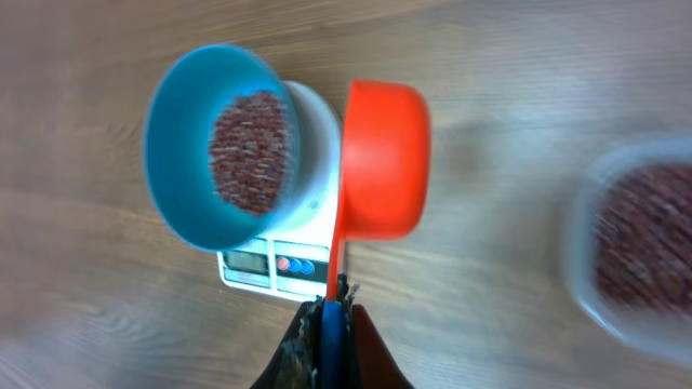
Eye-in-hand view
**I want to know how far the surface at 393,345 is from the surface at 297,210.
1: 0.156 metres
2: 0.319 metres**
1

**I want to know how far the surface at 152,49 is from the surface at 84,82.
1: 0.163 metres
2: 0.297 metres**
1

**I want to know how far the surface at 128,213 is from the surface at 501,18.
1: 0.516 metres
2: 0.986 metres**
1

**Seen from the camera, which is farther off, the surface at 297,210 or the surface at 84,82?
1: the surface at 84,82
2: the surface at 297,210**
1

